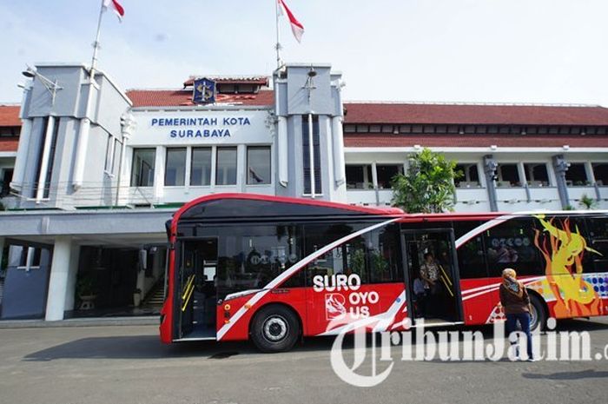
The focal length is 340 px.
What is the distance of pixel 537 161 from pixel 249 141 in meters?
18.6

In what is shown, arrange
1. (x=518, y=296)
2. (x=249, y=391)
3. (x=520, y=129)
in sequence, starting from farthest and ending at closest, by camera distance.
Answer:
1. (x=520, y=129)
2. (x=518, y=296)
3. (x=249, y=391)

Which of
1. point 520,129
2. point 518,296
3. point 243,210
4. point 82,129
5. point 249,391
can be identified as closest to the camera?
point 249,391

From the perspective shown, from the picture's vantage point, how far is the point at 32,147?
1627 centimetres

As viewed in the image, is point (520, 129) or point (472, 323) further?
point (520, 129)

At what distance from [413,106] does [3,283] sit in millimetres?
27696

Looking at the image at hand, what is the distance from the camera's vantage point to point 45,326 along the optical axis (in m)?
13.0

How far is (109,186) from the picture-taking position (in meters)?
17.8

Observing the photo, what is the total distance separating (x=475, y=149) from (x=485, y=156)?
3.89ft

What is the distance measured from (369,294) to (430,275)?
1912 millimetres

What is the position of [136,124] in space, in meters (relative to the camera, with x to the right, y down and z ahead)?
(-9.39, -4.34, 18.94)

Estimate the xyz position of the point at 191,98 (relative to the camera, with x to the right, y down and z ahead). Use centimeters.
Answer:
(-782, -719, 2344)

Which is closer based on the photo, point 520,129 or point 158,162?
point 158,162

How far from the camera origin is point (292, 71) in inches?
725

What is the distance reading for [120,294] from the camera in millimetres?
19828

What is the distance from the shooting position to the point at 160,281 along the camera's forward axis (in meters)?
21.1

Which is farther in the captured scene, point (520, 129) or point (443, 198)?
point (520, 129)

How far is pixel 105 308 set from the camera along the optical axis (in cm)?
1755

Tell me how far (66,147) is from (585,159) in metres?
30.8

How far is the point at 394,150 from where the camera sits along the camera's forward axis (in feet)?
67.4

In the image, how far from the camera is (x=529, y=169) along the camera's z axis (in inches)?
888

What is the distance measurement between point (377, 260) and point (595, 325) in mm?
6438

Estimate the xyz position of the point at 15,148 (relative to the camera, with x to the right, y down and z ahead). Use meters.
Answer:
(-17.24, -3.21, 20.12)
